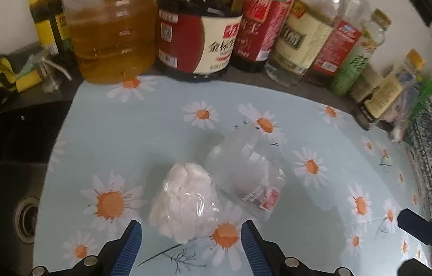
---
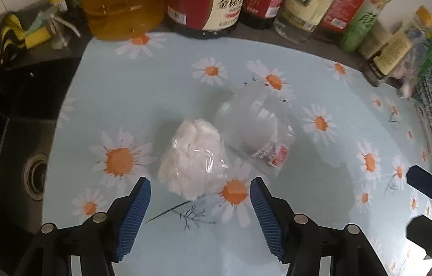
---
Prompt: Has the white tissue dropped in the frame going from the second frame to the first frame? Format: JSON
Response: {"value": "yes"}

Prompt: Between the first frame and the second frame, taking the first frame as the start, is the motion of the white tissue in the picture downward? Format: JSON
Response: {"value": "no"}

